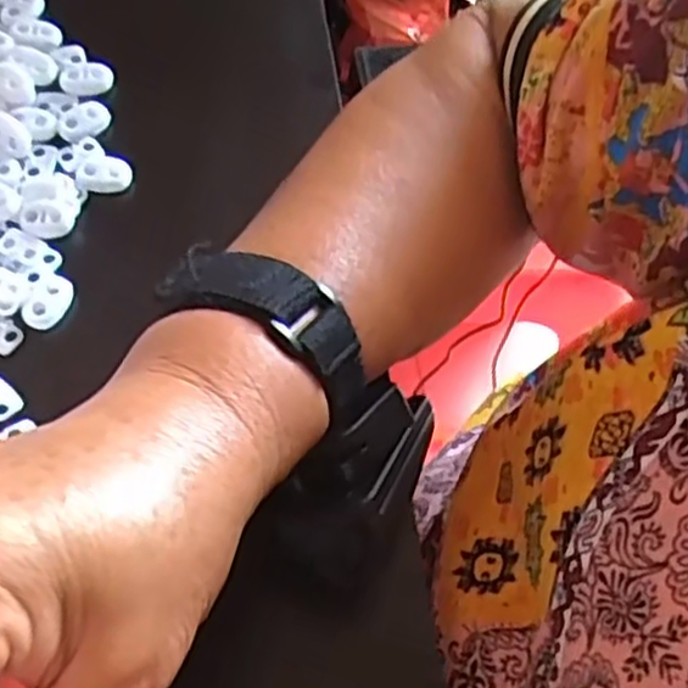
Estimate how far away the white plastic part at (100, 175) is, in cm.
35.8
